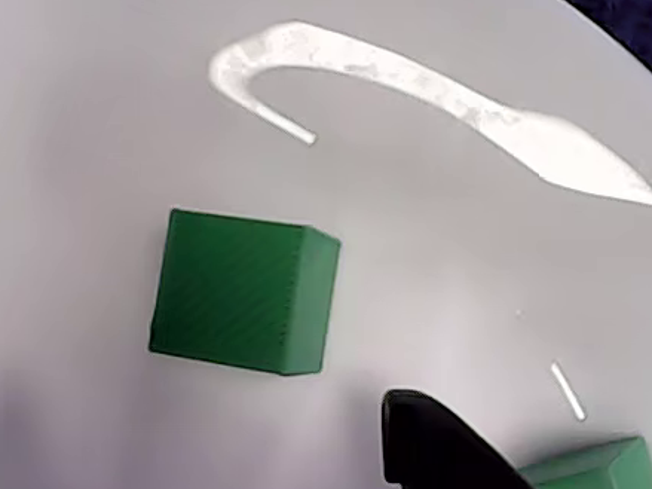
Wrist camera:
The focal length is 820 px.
### Looking at this photo, what's the depth of the green cube seen at x=245, y=286 in meters? Round it. Format: JSON
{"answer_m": 0.12}

